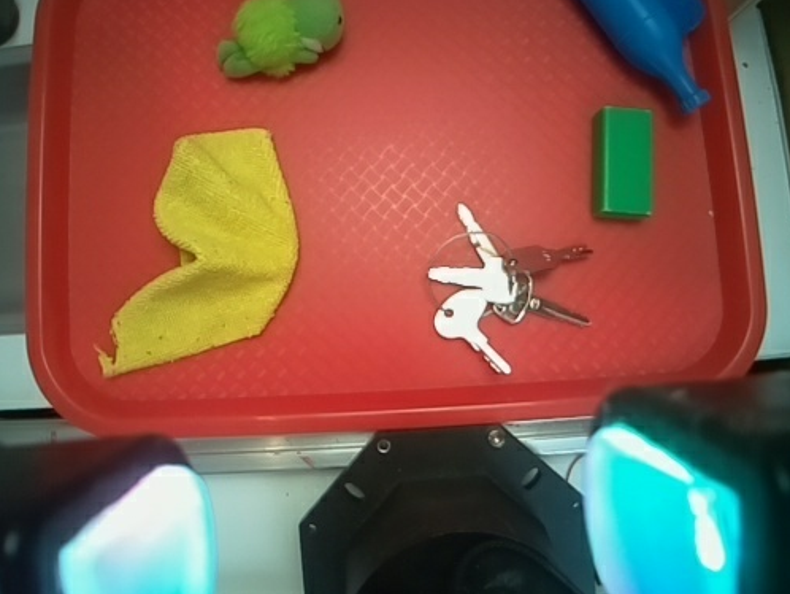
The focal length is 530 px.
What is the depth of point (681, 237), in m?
0.302
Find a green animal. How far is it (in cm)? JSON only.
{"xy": [283, 29], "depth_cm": 27.8}
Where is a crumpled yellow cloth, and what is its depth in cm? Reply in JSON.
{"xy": [213, 251], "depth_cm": 26.9}
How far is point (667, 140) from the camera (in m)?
0.307
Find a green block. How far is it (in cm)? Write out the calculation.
Location: (622, 162)
Edge pixels: (624, 108), (624, 218)
Size in the image = 218 - 108 = 110 px
True size: about 6.4 cm
Distance from the camera = focal length * true size / size in the image = 530 * 6.4 / 110 = 30.8 cm
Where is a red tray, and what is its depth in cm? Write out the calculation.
Location: (398, 367)
Edge pixels: (29, 182), (746, 151)
Size in the image = sqrt((746 - 29)^2 + (182 - 151)^2) = 718 px
True size: about 40.9 cm
Distance from the camera = focal length * true size / size in the image = 530 * 40.9 / 718 = 30.2 cm
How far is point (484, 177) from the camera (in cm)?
30.1
